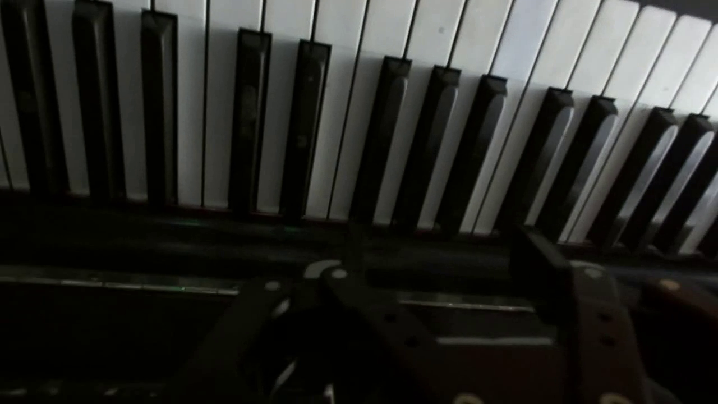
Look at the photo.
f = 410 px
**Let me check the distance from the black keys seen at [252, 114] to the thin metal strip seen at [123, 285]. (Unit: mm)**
approximately 100 mm

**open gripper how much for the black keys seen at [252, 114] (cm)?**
approximately 1.4 cm

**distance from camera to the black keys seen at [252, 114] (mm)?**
approximately 199 mm

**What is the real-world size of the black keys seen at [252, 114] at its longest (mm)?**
approximately 94 mm

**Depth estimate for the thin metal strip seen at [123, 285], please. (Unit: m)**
approximately 0.191 m

